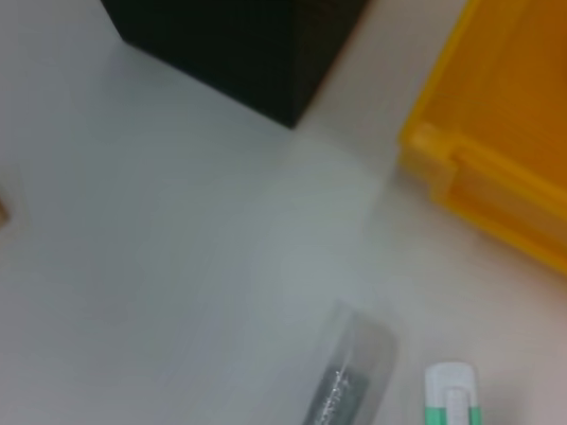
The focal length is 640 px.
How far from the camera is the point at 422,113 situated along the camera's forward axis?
152mm

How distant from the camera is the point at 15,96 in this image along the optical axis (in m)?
0.230

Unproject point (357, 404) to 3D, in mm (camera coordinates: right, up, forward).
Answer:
(24, -62, 207)

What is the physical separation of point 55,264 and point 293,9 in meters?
0.124

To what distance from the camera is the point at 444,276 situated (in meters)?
0.216

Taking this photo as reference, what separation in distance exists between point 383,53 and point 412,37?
0.012 meters

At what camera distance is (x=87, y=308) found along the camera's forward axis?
0.216 metres

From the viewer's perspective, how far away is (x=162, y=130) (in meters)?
0.227

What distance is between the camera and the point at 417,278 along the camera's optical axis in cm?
21.6

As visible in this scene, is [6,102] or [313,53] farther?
[6,102]

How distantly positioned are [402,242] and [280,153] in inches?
2.06

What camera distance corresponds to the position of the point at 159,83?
0.230 m

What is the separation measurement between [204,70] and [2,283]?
0.322 feet

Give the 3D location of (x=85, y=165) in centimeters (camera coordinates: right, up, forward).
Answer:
(-6.9, 1.6, 22.5)

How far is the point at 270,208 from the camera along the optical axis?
0.726ft

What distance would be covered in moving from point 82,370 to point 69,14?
0.126 meters

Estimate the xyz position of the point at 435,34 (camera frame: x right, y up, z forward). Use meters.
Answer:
(0.055, 0.064, 0.232)

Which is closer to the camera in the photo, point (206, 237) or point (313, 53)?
point (313, 53)

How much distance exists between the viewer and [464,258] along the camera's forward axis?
0.711 ft

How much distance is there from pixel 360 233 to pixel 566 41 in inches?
3.91
